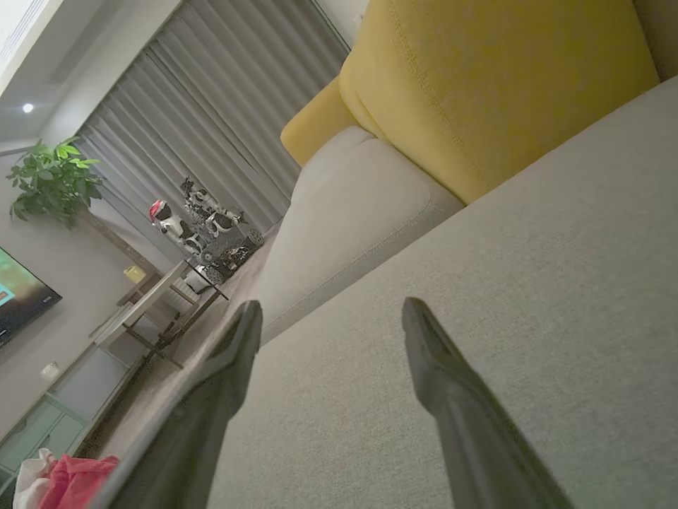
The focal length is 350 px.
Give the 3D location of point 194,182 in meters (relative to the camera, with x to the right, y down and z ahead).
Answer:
(-1.495, -0.746, 3.609)

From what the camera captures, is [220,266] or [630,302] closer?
[630,302]

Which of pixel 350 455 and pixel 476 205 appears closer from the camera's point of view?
pixel 350 455

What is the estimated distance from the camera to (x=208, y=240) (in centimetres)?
372.3

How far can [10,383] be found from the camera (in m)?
2.071

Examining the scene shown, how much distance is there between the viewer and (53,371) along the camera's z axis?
2.136 metres

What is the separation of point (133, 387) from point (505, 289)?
3133 mm

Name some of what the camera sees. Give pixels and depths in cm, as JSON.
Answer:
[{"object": "plant", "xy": [55, 179], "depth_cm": 298.9}, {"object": "garment", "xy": [66, 484], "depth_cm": 43.3}]

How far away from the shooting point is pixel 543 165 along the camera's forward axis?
0.421 meters

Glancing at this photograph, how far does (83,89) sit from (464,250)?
14.710ft

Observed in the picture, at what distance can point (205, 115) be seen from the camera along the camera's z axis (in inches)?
144.51

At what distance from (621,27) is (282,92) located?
11.531 feet

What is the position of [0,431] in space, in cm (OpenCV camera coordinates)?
(-203.3, 105.4, 185.9)

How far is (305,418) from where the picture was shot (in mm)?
316

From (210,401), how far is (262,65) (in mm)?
3985

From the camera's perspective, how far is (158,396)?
80.56 inches

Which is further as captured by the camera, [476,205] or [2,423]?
[2,423]

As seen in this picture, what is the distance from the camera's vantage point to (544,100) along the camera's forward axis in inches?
20.31
